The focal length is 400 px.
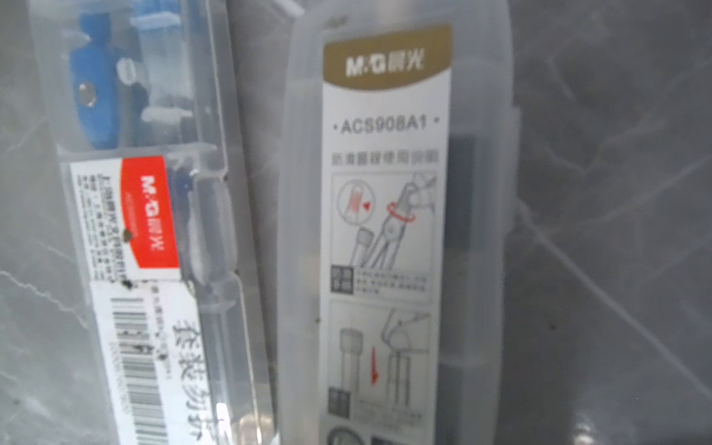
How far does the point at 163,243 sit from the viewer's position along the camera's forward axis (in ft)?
0.31

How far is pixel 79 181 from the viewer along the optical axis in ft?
0.32

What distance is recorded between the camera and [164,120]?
9.2cm

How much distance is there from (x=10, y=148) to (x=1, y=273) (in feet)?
0.13

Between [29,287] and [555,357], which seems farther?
[29,287]

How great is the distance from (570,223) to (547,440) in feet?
0.16

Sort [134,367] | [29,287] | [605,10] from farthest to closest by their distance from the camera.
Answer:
[29,287] > [134,367] > [605,10]

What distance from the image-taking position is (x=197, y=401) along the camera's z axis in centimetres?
9.7

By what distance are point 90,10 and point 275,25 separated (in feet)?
0.13

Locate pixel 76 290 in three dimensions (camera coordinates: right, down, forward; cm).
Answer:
(-8.7, 2.0, 12.5)

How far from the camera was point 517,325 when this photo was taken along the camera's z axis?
0.09 m

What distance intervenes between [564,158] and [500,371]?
0.05m

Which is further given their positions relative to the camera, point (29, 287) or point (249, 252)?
point (29, 287)

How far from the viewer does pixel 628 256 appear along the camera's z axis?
8.3 centimetres

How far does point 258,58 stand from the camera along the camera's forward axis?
0.10 m

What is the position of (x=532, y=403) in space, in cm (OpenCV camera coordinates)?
(4.2, 4.0, 9.2)

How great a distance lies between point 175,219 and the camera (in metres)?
0.09

